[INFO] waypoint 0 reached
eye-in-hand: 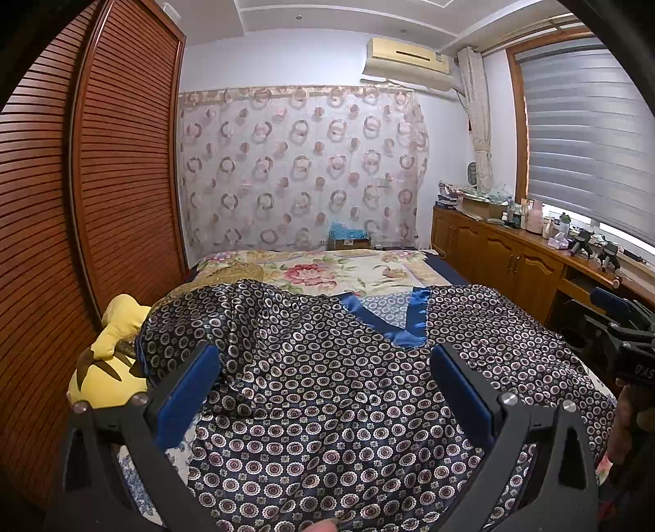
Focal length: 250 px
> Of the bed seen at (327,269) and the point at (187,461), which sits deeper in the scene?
The bed seen at (327,269).
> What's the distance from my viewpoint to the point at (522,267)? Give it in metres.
1.2 m.
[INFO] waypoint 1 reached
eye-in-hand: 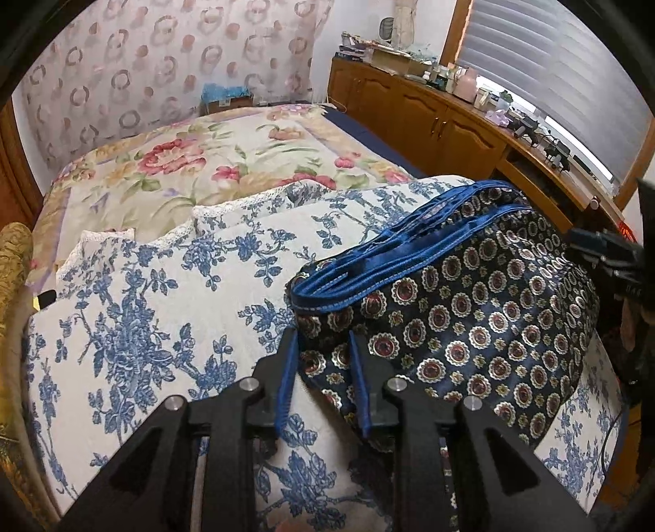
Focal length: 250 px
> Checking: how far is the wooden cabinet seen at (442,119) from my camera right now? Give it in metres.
1.1 m.
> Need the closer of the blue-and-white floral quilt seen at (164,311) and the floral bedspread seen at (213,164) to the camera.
The blue-and-white floral quilt.
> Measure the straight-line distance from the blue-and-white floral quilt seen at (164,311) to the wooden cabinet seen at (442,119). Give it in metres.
1.5 m.
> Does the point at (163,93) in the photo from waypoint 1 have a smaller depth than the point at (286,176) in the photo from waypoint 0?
Yes.
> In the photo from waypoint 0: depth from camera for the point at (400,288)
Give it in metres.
1.2 m.
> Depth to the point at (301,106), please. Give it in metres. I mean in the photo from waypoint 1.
1.1 m.
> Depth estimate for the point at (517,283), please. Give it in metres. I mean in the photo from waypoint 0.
1.3 m.
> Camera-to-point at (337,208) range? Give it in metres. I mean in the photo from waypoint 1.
0.2 m.
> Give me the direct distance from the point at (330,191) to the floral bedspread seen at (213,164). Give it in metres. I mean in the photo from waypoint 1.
0.4 m.
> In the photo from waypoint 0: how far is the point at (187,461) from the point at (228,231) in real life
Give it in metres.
2.1 m.
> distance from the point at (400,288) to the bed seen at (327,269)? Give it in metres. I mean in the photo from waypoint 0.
0.4 m.
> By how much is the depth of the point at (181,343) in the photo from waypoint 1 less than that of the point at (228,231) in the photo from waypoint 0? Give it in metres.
2.0 m.
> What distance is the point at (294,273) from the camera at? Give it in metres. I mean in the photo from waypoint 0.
1.3 m.
